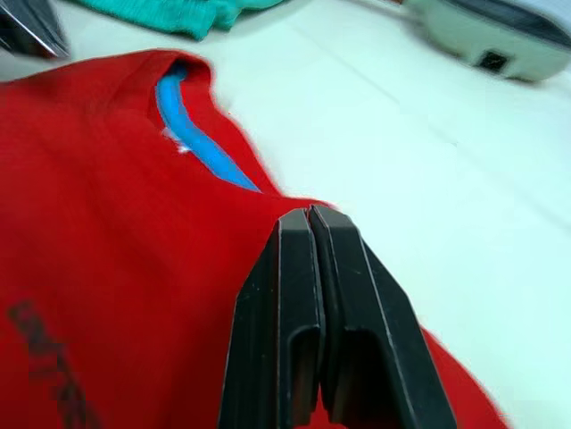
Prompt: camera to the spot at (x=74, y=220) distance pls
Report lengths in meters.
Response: 0.121

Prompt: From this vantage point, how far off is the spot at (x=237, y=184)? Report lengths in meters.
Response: 0.151

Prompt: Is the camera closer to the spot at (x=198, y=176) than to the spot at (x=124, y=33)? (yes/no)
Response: yes

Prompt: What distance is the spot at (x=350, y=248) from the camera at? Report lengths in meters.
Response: 0.070

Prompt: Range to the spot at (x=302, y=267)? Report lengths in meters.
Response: 0.066

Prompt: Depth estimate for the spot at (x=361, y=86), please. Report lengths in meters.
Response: 0.289

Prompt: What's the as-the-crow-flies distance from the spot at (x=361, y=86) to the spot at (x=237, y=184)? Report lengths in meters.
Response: 0.186

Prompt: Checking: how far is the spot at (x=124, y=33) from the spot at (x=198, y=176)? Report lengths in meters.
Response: 0.169

